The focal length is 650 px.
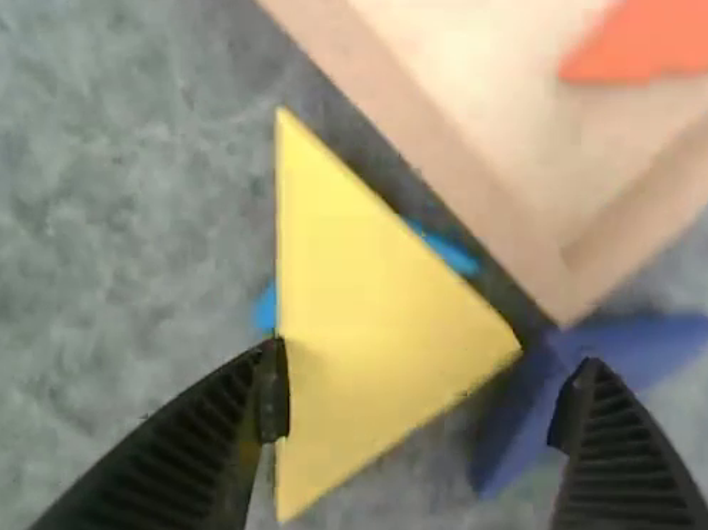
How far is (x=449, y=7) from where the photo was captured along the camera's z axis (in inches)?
4.69

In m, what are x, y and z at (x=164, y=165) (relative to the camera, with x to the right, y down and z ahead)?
(-0.036, -0.019, 0.120)

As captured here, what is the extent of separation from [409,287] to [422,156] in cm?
2.6

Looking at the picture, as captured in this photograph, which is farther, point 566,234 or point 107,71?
point 566,234

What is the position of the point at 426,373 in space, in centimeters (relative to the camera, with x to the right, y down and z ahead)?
(1.5, 2.3, 13.8)

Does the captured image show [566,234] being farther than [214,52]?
Yes

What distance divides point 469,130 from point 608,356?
60 millimetres

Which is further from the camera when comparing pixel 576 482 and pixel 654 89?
pixel 654 89

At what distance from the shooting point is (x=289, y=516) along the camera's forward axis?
150mm

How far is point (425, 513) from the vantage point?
0.562ft

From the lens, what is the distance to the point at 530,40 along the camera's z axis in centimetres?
12.6

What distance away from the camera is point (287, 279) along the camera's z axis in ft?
0.408

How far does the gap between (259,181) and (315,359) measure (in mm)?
38

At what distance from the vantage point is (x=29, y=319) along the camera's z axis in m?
0.126

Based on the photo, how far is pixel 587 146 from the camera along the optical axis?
0.449 feet

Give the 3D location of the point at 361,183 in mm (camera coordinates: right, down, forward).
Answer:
(1, -15, 121)

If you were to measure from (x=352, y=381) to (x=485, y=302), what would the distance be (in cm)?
3.2

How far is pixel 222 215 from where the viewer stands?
12.6 cm

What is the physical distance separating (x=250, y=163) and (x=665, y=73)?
0.085 meters

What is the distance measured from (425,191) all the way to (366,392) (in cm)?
4.4

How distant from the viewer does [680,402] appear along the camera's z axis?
0.581ft
